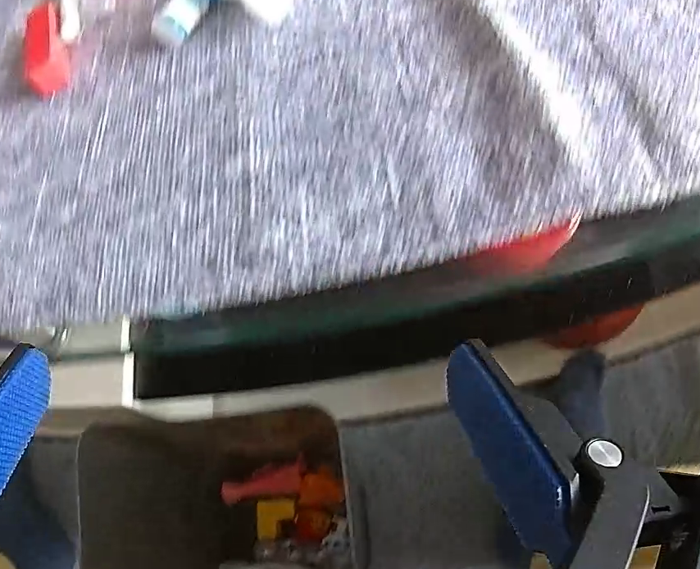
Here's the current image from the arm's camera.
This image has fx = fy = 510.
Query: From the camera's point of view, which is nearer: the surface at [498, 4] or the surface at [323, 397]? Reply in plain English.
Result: The closer one is the surface at [498, 4].
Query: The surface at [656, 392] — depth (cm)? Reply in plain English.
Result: Roughly 46.6 cm from the viewpoint.
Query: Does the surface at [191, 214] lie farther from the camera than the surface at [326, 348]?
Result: no
